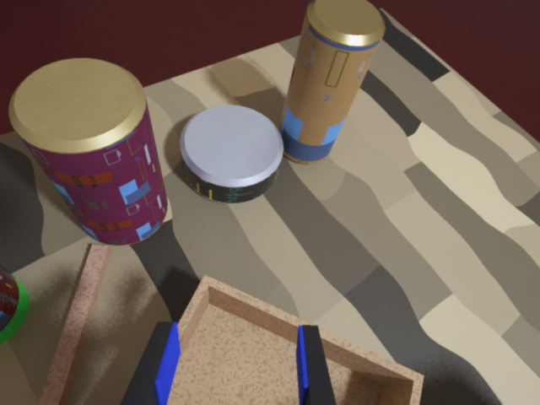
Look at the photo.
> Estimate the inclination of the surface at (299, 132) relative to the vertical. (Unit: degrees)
0
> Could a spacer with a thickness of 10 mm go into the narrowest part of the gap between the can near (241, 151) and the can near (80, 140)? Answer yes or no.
Yes.
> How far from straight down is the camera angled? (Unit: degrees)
31
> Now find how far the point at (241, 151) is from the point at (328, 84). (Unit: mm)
85
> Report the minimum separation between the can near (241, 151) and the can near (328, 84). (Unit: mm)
6
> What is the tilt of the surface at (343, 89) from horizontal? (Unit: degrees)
90
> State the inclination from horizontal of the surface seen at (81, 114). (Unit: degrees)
0
